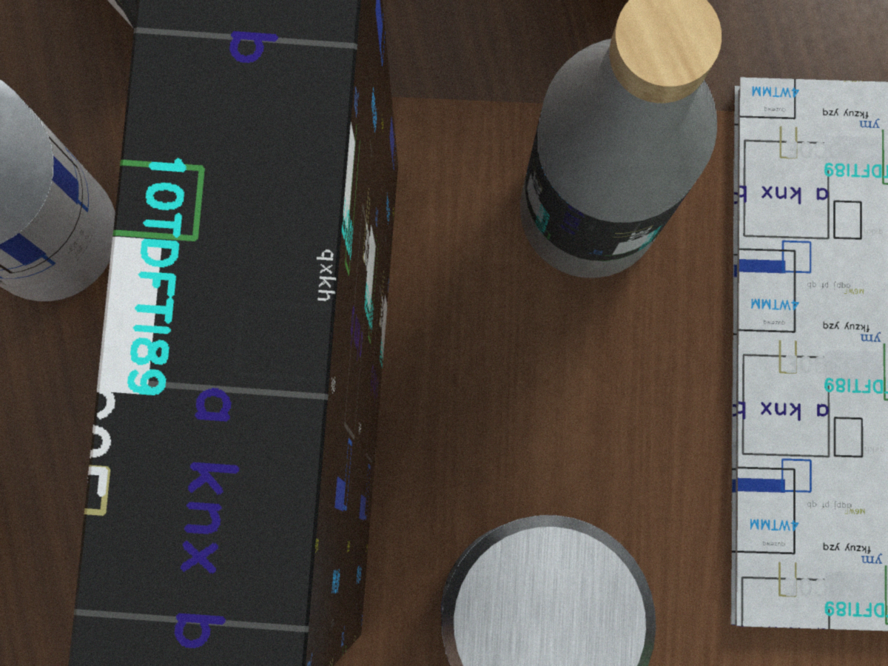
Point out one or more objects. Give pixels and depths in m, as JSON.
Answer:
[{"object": "bottle", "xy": [622, 138], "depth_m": 0.506}]

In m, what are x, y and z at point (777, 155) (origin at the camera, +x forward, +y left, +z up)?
(0.671, -0.140, 0.074)

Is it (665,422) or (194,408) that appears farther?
(665,422)

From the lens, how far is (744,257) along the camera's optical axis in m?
0.67

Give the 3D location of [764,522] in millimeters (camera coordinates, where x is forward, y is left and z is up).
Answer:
(650, -130, -77)

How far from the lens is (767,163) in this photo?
2.198 ft

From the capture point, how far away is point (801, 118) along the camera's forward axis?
673 millimetres

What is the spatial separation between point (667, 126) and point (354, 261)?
0.12 m

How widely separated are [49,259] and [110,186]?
0.263 ft

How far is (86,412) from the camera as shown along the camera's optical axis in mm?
669

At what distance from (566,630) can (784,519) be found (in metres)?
0.14

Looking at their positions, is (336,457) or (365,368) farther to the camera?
(365,368)

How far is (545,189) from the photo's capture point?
0.58 meters

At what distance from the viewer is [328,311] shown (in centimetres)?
37.8

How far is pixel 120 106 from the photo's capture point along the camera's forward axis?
0.69m

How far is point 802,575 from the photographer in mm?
647

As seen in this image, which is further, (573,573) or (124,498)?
(573,573)

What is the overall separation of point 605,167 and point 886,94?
20.8cm
